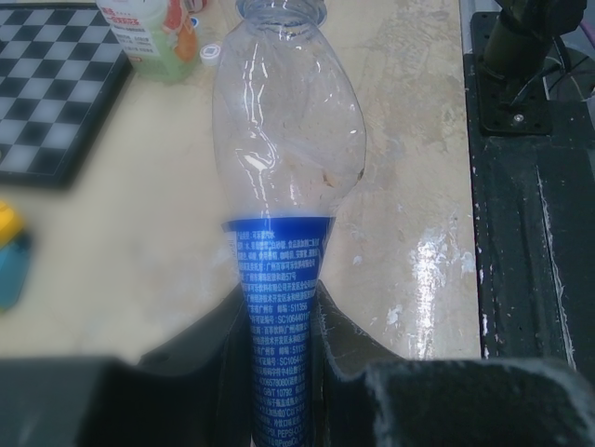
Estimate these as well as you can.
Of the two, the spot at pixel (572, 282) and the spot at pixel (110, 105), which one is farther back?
The spot at pixel (110, 105).
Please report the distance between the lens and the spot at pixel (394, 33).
About 479 millimeters.
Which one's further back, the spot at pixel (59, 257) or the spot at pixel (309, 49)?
The spot at pixel (59, 257).
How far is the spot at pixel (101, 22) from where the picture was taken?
About 508 millimeters.
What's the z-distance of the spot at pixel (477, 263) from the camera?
About 328 millimeters.
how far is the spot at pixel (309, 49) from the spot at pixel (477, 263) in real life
About 280 millimeters.
